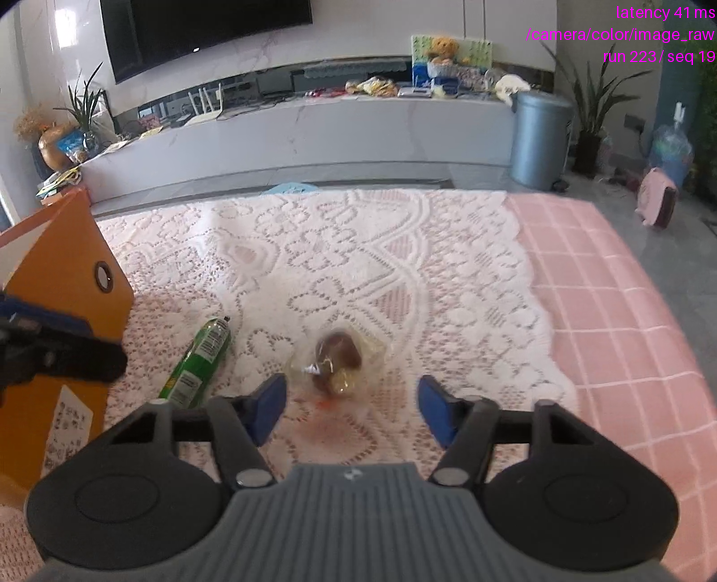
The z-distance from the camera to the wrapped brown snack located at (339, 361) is 0.5 ft.
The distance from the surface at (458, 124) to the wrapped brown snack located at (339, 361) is 4.7 ft.
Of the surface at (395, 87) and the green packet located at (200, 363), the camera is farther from the surface at (395, 87).
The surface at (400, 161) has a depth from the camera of 4.6 ft.
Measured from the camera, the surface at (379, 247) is 0.9 ft away.
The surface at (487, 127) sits 4.1 ft from the camera.
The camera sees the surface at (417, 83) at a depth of 4.4 ft.
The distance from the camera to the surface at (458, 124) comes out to 4.1 ft.
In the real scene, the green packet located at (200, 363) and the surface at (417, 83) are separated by 5.3 ft, point to point.
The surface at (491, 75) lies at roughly 3.9 ft from the camera.
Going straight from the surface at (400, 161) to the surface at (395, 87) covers 1.2 ft.
